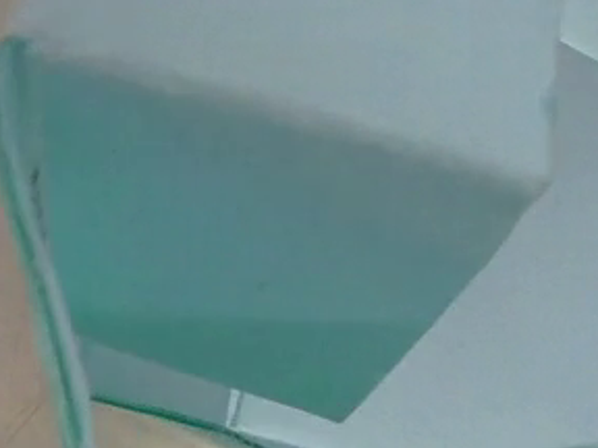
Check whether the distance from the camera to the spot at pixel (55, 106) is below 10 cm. Yes
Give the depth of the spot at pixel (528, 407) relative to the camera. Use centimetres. About 20.4 cm
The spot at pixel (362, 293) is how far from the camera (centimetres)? About 7.4 cm
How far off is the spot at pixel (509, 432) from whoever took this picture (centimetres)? About 19.9 cm
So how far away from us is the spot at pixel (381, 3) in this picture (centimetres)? About 6.4 cm
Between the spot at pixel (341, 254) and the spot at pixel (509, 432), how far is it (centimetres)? About 14.6 cm
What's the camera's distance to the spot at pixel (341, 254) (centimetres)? About 7.0 cm
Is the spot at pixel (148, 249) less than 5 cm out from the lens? No
